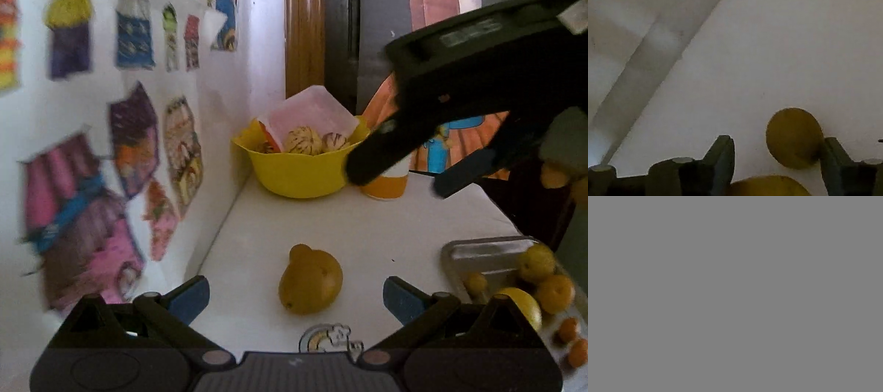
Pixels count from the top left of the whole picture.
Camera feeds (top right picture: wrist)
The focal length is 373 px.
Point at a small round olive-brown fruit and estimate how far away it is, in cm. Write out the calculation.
Location: (794, 138)
Opposite edges: (786, 166), (801, 108)
Apparent span = √((801 - 786)² + (166 - 108)²) = 60 px
True span ≈ 2.5 cm
Depth = focal length · true span / apparent span = 373 · 2.5 / 60 = 15.5 cm
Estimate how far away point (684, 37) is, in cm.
24.7
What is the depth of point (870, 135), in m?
0.176
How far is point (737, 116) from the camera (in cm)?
20.9
